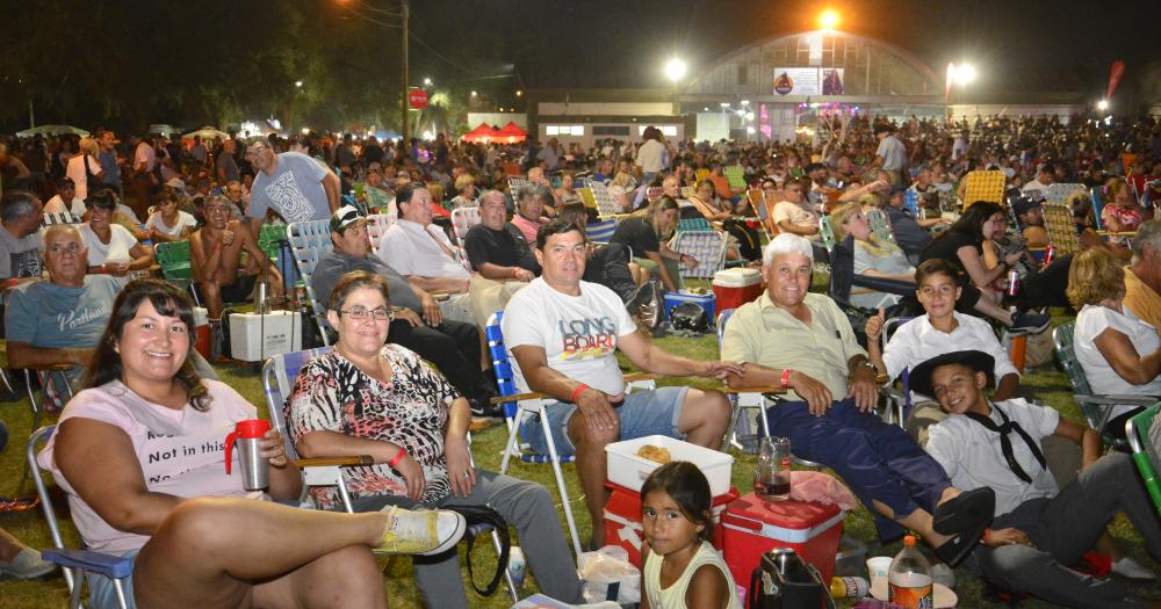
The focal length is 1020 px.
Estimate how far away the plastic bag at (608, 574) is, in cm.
399.9
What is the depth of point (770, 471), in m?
4.148
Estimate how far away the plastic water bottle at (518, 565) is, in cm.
419.5
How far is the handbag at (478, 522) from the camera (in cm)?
367.8
